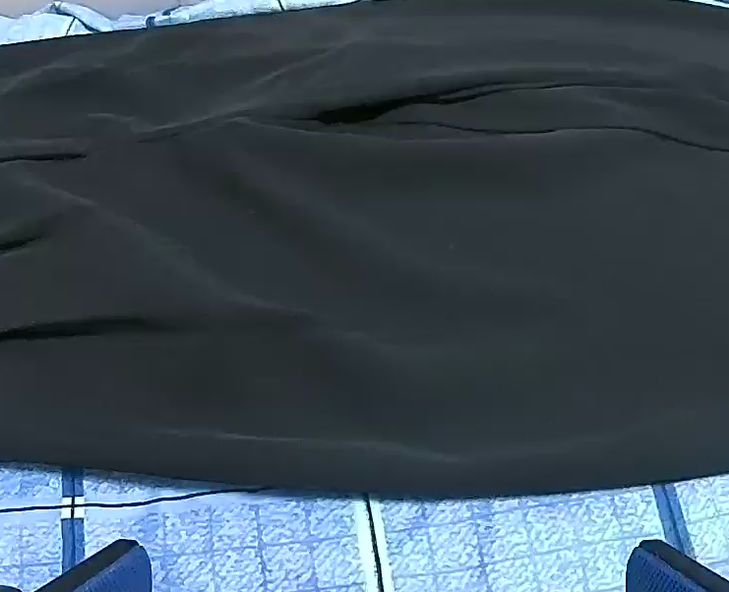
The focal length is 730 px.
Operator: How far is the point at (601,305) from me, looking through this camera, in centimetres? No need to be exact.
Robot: 31 cm.
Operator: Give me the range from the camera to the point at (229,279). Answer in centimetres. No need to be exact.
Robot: 32 cm.
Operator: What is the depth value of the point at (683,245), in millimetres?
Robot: 332 mm.
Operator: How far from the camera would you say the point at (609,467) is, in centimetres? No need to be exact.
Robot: 26 cm.
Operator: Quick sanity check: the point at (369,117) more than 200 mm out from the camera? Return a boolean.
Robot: True
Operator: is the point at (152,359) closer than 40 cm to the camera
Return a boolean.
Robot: True
